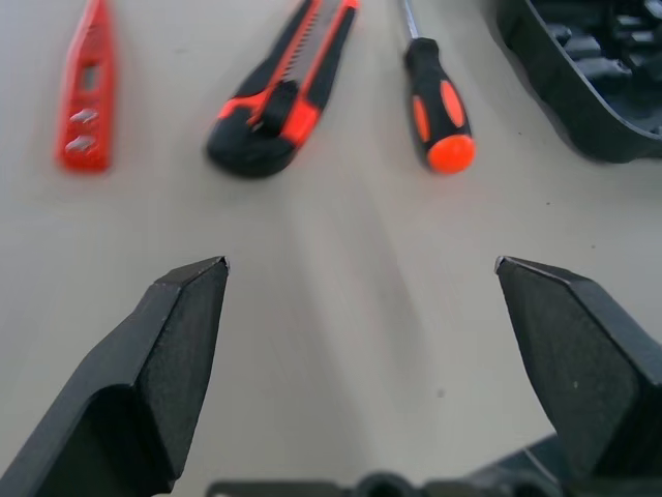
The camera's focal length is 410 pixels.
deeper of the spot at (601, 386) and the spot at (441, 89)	The spot at (441, 89)
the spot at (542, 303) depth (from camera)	3.2 inches
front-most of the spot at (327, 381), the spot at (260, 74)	The spot at (327, 381)
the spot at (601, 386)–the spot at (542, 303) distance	0.8 inches
